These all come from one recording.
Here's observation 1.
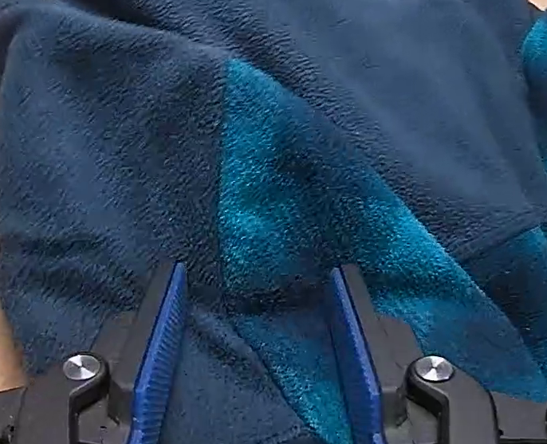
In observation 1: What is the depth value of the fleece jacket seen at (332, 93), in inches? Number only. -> 5.3
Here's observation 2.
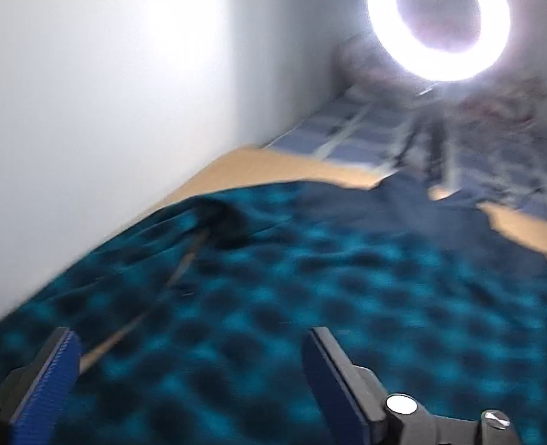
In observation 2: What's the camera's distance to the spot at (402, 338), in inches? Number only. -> 14.1
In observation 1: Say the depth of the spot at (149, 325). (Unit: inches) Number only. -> 3.5
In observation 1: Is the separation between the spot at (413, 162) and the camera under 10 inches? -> Yes.
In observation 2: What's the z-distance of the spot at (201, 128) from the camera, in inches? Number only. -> 26.7
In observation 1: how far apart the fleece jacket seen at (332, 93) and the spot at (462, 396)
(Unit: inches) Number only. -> 3.5
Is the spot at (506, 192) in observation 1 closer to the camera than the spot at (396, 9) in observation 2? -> Yes.
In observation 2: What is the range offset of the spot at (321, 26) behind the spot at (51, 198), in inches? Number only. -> 24.9
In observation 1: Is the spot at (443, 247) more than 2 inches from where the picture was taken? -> Yes.
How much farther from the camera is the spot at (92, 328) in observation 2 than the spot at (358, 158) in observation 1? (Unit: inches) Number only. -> 9.2
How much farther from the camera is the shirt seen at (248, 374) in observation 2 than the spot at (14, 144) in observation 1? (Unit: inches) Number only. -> 8.3
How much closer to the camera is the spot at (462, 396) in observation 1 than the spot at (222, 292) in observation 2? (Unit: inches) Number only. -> 13.1
